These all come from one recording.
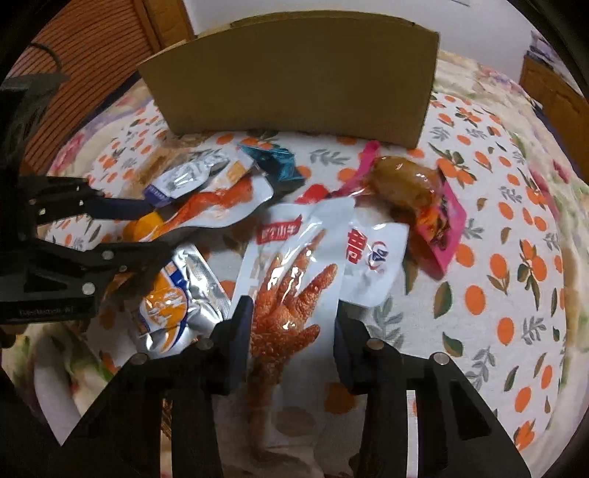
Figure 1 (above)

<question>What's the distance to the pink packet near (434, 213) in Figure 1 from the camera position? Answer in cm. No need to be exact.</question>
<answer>12 cm</answer>
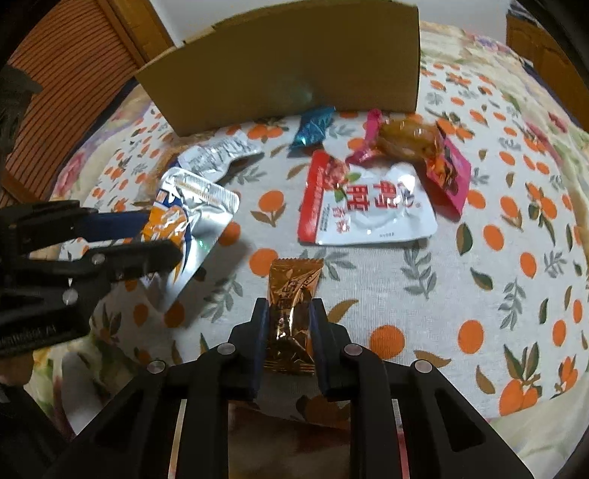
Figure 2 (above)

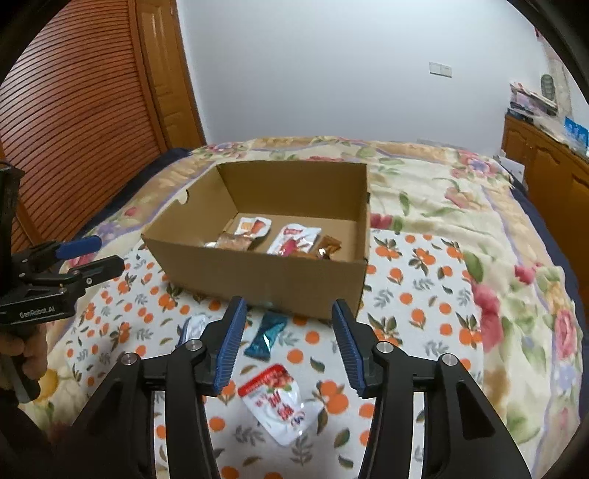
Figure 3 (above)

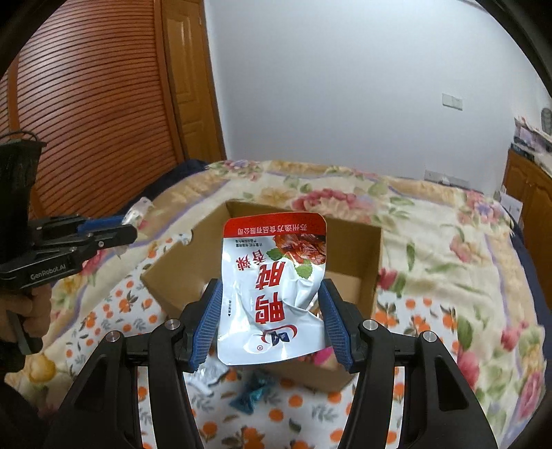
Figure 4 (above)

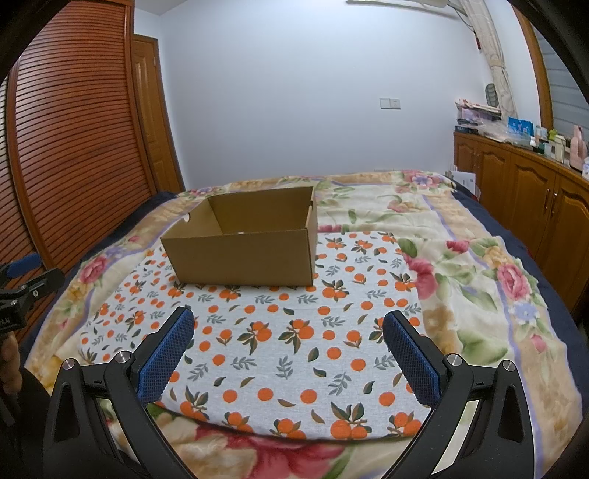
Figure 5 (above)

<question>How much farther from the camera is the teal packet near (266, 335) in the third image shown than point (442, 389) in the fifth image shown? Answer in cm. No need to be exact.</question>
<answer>22 cm</answer>
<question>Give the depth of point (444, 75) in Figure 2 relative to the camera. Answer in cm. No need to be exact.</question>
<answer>24 cm</answer>
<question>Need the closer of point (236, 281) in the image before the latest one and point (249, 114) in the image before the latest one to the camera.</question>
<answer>point (236, 281) in the image before the latest one</answer>
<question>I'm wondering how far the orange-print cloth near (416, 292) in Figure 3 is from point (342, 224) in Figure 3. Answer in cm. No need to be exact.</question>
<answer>20 cm</answer>
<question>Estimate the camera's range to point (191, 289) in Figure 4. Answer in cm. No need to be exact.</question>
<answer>36 cm</answer>
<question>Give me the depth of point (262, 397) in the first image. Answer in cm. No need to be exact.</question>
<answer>10 cm</answer>
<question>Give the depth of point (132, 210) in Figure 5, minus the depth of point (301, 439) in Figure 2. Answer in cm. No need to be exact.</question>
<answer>79 cm</answer>
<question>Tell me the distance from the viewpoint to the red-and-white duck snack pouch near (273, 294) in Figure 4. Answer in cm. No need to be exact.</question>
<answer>11 cm</answer>
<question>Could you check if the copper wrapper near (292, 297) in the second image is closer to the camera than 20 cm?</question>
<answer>yes</answer>
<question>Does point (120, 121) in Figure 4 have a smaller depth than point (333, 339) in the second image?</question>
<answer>no</answer>
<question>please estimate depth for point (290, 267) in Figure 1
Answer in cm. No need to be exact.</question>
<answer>12 cm</answer>
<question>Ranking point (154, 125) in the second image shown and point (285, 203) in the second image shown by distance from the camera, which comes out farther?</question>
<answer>point (154, 125) in the second image shown</answer>
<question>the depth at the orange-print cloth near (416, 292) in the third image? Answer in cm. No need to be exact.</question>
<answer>30 cm</answer>
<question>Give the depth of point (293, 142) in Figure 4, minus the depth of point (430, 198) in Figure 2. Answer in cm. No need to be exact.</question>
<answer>152 cm</answer>
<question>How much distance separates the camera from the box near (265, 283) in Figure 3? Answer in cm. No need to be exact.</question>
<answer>26 cm</answer>
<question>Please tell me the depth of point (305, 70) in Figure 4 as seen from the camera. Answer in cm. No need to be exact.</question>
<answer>126 cm</answer>
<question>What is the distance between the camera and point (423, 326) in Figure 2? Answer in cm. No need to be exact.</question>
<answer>11 cm</answer>
